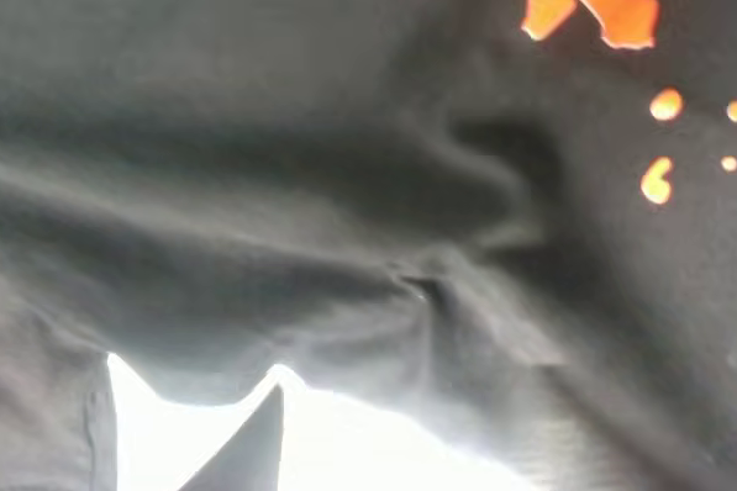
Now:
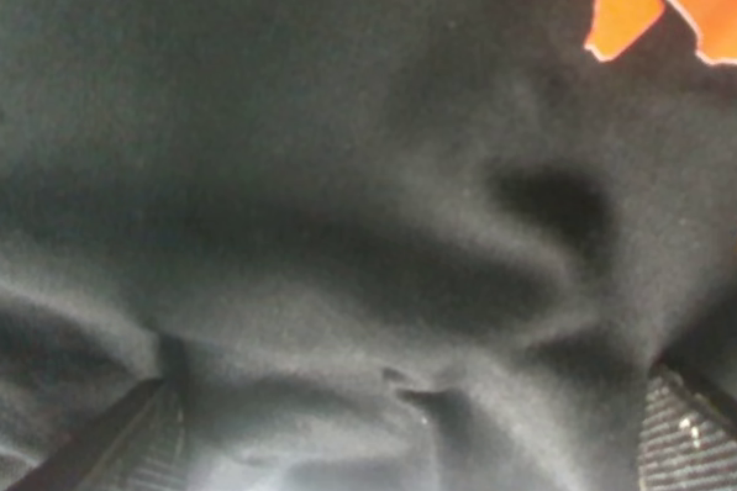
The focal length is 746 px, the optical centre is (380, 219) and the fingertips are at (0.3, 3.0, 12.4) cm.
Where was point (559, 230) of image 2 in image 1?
[511, 163]
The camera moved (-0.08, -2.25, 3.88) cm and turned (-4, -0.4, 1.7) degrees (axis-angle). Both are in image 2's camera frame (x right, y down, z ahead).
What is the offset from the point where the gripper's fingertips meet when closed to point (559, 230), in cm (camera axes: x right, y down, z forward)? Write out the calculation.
Match in image 1: (511, 163)
Lens distortion: small
With the camera's turn undone = (511, 163) rotated by (4, 0.4, -1.7) degrees = (515, 106)
Shift in y = 106 - 230 = -124 px
Pixels from centre = 106 - 219 = -113 px
Depth = (focal length · move down - pixels from centre · move ahead) / shift = (746 · (-2.25) - (-113) · 3.88) / (-124) = (-1678.5 - (-438.44)) / (-124) = -1240.06 / (-124) = 10.0 cm
Right of the camera = (x - centre x) · depth / focal length = (559 - 380) · 10.0 / 746 = 2.4 cm
Down from the camera = (y - centre y) · depth / focal length = (230 - 219) · 10.0 / 746 = 0.1 cm
From the fingertips = (right, down, depth) - fingertips = (2.4, 0.1, 10.0) - (0.3, 3.0, 12.4) = (2.1, -2.9, -2.4) cm
Would the fingertips close on that exact spot? no
